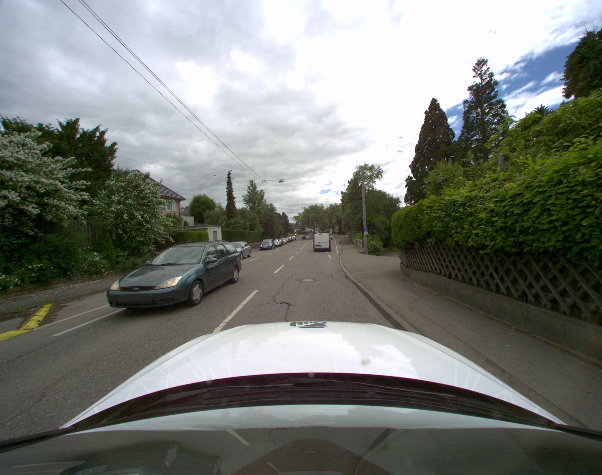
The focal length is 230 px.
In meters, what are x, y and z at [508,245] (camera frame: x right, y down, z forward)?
(2.83, 0.13, 3.15)

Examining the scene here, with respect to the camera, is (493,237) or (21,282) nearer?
(493,237)

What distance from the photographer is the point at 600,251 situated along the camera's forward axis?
91.3 inches

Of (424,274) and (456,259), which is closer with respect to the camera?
(456,259)

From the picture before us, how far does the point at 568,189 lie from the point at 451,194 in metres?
1.99

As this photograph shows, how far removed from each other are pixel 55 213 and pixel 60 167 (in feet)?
5.49

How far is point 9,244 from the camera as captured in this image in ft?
23.7

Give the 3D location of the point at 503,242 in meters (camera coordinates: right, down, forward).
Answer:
(2.83, 0.09, 3.22)

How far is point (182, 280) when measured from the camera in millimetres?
4976

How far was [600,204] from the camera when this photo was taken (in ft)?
6.86

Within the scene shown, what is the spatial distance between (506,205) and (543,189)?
48 centimetres

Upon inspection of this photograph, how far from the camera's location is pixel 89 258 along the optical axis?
373 inches

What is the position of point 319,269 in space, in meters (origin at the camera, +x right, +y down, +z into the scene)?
(0.66, 1.51, 10.22)

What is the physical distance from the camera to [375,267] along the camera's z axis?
987cm

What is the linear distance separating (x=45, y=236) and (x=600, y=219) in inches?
534

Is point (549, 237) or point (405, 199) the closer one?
point (549, 237)

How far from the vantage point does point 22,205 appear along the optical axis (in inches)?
279

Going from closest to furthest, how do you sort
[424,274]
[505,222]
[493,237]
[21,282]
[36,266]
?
[505,222] < [493,237] < [424,274] < [21,282] < [36,266]

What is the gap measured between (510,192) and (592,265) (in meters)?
1.18

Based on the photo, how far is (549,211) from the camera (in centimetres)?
252

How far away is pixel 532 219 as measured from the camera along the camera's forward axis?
2760mm

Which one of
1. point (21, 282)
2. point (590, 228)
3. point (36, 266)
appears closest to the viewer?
point (590, 228)

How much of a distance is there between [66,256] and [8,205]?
6.87 feet
